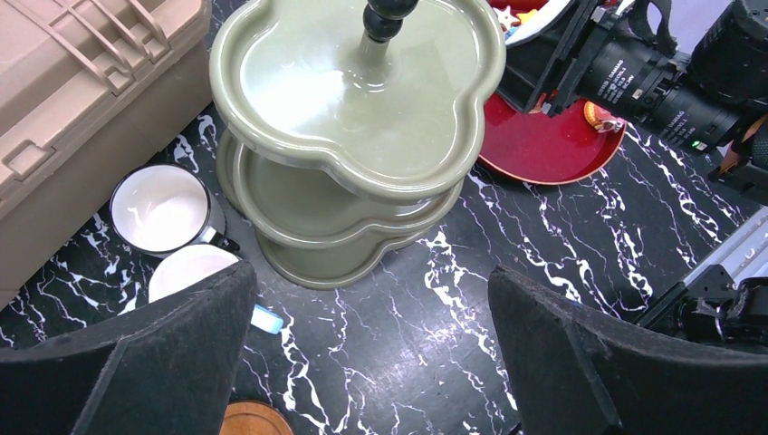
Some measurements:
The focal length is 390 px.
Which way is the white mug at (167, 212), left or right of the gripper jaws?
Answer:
Left
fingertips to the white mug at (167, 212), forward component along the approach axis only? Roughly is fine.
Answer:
Roughly 17 cm
